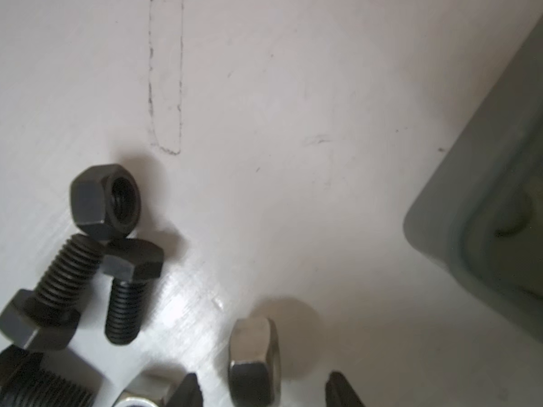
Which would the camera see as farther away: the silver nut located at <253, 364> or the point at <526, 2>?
the point at <526, 2>

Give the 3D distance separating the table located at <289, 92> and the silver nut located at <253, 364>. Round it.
approx. 3 inches

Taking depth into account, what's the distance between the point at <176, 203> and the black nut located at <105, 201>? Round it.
approx. 1 inch

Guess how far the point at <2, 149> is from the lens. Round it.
approx. 4 inches

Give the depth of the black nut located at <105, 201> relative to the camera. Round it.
approx. 4 inches

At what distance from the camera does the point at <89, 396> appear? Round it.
approx. 4 inches

